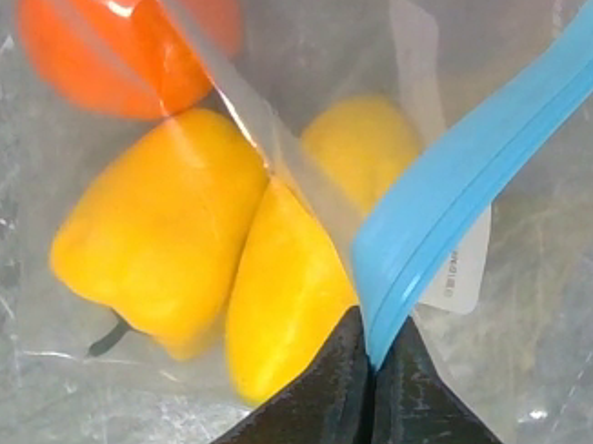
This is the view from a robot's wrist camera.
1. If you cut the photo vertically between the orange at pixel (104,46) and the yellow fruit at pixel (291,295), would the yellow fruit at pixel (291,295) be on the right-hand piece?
Yes
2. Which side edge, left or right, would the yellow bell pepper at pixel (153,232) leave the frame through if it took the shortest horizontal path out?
Left
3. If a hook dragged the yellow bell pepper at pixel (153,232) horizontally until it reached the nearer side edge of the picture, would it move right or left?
Left
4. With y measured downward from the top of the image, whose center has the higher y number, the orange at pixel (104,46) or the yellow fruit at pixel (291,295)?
The yellow fruit
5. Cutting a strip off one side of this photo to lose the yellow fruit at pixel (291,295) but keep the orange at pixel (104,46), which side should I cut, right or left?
Right
